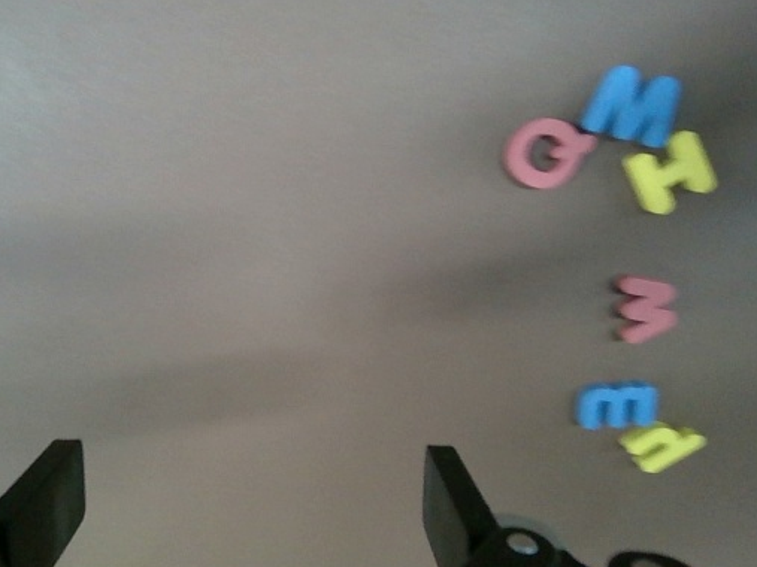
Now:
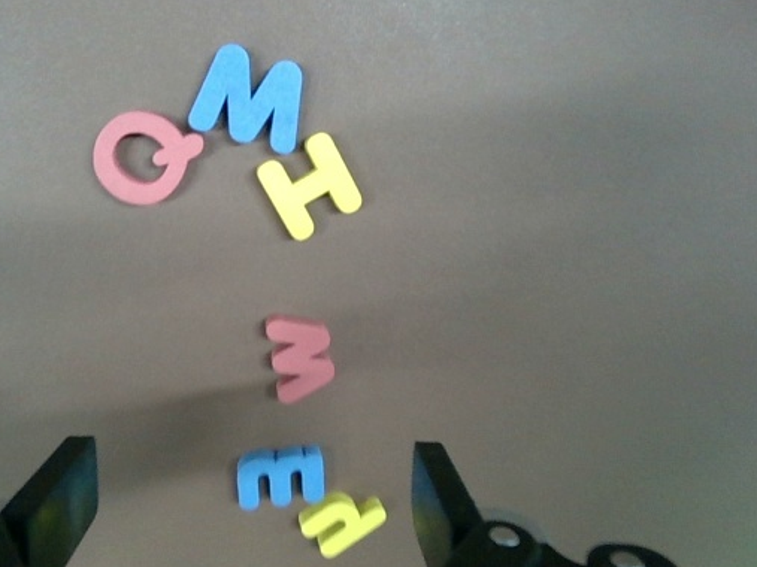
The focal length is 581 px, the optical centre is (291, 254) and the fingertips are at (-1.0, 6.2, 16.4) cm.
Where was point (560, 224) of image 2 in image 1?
out of view
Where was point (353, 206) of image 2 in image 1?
[709, 187]
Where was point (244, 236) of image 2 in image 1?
[615, 211]
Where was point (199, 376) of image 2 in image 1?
[560, 321]
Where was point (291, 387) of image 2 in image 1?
[636, 331]
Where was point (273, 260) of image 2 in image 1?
[636, 230]
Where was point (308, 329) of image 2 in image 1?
[655, 284]
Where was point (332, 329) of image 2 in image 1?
[678, 285]
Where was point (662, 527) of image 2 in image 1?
out of view
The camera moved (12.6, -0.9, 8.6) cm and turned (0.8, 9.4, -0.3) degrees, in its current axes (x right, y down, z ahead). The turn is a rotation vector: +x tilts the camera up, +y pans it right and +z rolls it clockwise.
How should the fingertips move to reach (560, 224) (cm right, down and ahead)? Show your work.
Same point in image 1: out of view, so can't triangulate
Depth: about 23.4 cm
Right of the camera = (x - centre x) * depth / focal length = (560 - 291) * 23.4 / 581 = 10.8 cm
Down from the camera = (y - centre y) * depth / focal length = (224 - 254) * 23.4 / 581 = -1.2 cm
Offset = (right, down, depth) - fingertips = (10.8, -1.2, 23.4) - (-1.0, 6.2, 16.4) = (11.8, -7.4, 7.0) cm
Between the fingers? no
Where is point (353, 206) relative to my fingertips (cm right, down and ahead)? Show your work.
Same point in image 1: (709, 187)
Lens distortion: small
Corrected for the turn = (709, 187) rotated by (-0.8, -9.4, 0.3) degrees = (578, 203)
Disparity in x = 578 - 353 = 225 px
Pixels from centre = 578 - 291 = 287 px
Depth = (focal length * move right - pixels from centre * move ahead) / disparity = (581 * 12.6 - 287 * 8.6) / 225 = (7320.6 - 2468.2) / 225 = 4852.4 / 225 = 21.6 cm
Right of the camera = (x - centre x) * depth / focal length = (353 - 291) * 21.6 / 581 = 2.3 cm
Down from the camera = (y - centre y) * depth / focal length = (206 - 254) * 21.6 / 581 = -1.8 cm
Offset = (right, down, depth) - fingertips = (2.3, -1.8, 21.6) - (-1.0, 6.2, 16.4) = (3.3, -8.0, 5.2) cm
Between the fingers? no
